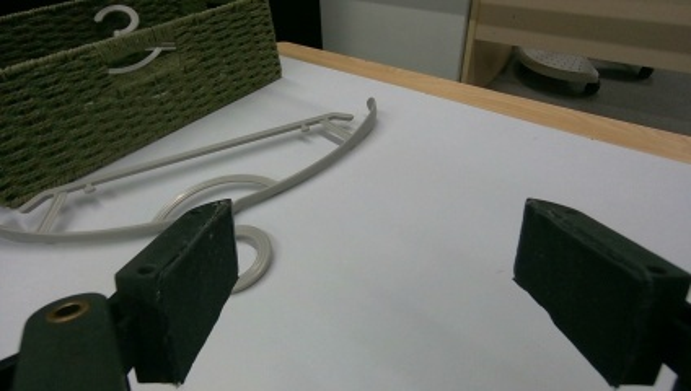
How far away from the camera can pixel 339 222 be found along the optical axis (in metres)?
0.312

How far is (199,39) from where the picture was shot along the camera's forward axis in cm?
43.4

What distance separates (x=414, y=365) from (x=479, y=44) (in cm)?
153.6

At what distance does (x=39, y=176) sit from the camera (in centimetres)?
36.0

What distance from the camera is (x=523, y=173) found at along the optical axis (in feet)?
1.118

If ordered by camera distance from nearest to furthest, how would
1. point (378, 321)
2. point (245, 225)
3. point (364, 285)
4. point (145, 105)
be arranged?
point (378, 321) → point (364, 285) → point (245, 225) → point (145, 105)

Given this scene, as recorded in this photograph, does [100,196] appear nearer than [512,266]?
No

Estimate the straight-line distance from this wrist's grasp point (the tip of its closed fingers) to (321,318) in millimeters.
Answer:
156

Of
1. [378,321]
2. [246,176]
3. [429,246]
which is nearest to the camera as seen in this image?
[378,321]

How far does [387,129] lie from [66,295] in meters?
0.338

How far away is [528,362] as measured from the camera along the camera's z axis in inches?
8.34

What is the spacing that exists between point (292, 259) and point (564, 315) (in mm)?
224

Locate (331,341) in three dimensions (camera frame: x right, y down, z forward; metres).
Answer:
(-0.009, 0.096, 0.232)

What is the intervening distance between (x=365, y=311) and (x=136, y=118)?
34.8 centimetres

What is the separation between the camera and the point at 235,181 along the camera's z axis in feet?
1.163

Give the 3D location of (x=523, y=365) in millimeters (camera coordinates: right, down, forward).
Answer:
(107, 103, 211)

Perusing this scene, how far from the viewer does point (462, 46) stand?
4.658 ft

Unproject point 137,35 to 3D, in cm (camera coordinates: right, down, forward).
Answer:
(-22.4, -17.3, 38.1)

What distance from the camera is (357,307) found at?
0.817 ft

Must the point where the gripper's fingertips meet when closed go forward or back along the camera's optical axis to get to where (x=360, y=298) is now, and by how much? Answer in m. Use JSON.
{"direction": "forward", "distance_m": 0.142}

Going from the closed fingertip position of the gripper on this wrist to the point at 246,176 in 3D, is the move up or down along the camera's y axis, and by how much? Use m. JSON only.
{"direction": "up", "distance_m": 0.025}

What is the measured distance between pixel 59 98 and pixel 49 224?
0.125 meters

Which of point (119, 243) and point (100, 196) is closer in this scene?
point (119, 243)

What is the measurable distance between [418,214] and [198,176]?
0.761ft

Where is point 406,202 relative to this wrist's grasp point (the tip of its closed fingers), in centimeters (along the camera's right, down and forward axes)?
(4.7, 0.1, 21.0)

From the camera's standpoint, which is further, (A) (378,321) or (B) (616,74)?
(B) (616,74)

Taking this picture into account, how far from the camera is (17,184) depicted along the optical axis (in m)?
0.347
